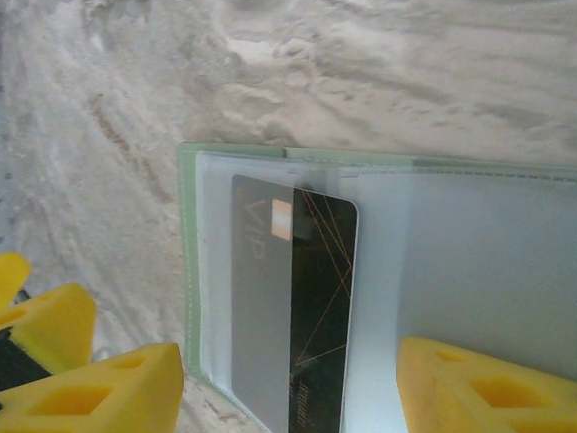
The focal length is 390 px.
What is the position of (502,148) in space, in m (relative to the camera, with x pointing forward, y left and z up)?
(0.082, -0.045, 0.014)

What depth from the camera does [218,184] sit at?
0.154m

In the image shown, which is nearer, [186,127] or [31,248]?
[186,127]

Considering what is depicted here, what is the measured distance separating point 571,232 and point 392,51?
5.7 centimetres

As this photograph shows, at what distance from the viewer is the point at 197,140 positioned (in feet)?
0.544

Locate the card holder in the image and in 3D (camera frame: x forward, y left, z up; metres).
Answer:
[396, 242], at (0.096, -0.026, -0.006)

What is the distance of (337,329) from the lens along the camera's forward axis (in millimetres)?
112

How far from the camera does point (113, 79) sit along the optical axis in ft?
0.736

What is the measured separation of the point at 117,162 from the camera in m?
0.232

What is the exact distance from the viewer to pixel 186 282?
18.4 cm

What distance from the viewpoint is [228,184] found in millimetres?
148

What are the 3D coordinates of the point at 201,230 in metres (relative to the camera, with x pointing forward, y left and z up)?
(0.169, 0.038, -0.006)

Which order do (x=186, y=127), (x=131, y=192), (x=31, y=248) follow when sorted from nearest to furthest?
(x=186, y=127) → (x=131, y=192) → (x=31, y=248)

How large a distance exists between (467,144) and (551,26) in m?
0.026

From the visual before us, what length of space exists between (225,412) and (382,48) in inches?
6.21

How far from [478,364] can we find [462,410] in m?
0.016

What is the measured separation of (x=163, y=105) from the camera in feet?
0.605

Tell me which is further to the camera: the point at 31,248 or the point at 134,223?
the point at 31,248
